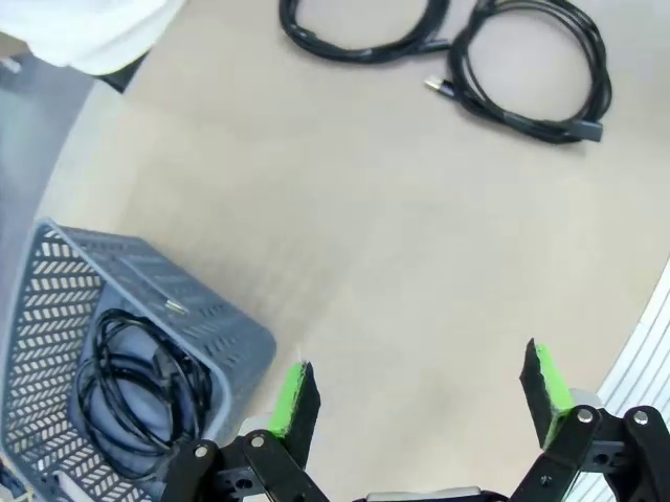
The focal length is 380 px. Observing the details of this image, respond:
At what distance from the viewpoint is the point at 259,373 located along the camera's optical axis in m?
0.302

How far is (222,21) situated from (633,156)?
1.469 ft

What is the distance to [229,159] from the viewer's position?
34.4cm

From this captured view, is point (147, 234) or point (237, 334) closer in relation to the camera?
point (237, 334)

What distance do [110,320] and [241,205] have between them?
17.5 centimetres

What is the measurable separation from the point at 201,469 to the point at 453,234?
0.277 metres

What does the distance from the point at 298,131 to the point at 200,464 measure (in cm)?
30.1

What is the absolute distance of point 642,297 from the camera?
0.284m

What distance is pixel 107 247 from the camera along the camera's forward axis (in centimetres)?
27.4

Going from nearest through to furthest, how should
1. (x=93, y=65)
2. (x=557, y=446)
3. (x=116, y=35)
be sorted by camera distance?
(x=557, y=446)
(x=116, y=35)
(x=93, y=65)

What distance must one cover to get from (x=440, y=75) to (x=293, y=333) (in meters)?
0.271

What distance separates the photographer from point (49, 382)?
0.333 m

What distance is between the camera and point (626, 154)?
0.929 feet

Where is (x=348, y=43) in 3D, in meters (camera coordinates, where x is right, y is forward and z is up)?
(0.010, 0.324, 0.204)

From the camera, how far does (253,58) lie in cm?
33.9

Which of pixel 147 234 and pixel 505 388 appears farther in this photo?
pixel 147 234

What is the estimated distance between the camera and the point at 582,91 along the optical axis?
0.288m

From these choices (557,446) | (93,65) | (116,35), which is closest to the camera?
(557,446)

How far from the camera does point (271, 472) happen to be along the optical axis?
8.2 centimetres

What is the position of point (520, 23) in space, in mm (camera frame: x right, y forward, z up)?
(182, 296, 232)

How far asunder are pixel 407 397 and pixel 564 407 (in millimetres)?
249

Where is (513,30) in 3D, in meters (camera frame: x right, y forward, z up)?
(0.172, 0.298, 0.221)
